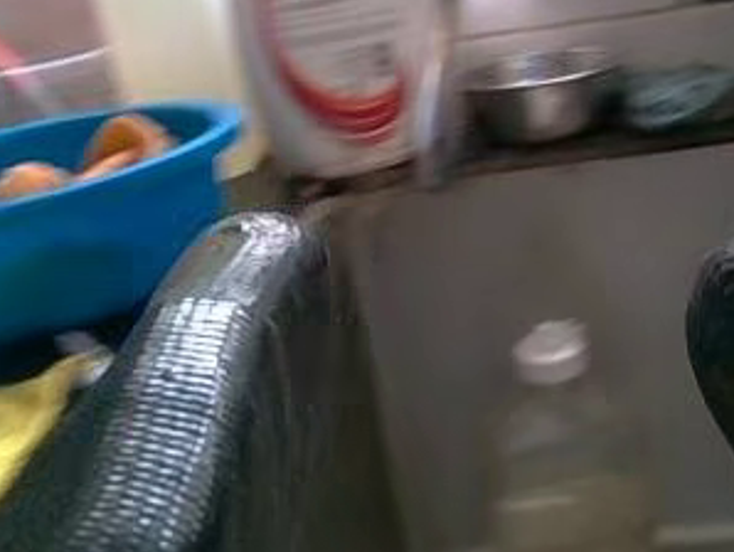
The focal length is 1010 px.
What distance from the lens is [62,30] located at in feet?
1.731

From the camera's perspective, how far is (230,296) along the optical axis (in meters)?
0.079

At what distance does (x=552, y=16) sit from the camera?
0.496 m

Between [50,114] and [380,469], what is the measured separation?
0.247m

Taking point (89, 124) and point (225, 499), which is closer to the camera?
point (225, 499)

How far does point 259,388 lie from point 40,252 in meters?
0.274

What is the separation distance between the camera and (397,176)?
1.567ft

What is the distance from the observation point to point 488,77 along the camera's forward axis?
0.482 metres

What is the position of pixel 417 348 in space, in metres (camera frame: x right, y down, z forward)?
(0.027, 0.036, 0.512)

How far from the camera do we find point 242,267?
8.6cm

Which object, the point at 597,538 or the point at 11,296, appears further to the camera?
the point at 597,538

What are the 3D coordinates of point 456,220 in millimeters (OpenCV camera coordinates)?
(45, -28, 482)

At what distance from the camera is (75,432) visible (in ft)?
0.215

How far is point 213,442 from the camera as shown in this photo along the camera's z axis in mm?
64

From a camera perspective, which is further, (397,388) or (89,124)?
(397,388)

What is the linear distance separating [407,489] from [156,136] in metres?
0.235

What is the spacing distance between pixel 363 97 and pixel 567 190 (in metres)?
0.107

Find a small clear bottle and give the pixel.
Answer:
(570, 476)
